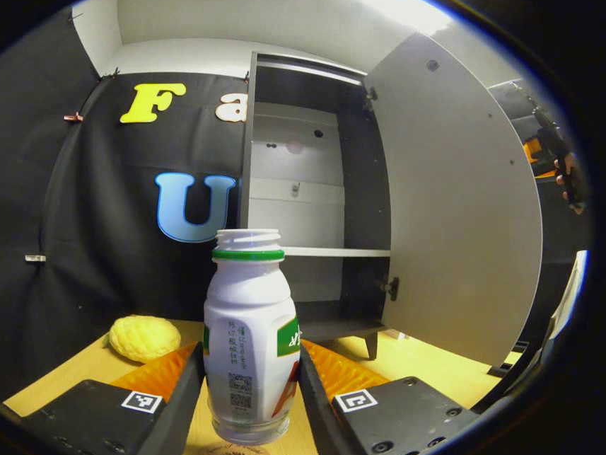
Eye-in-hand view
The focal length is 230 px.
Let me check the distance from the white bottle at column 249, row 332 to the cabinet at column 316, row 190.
684 millimetres.

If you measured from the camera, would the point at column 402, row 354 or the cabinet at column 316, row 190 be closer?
The point at column 402, row 354.

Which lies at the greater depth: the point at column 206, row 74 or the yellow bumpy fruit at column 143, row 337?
The point at column 206, row 74.

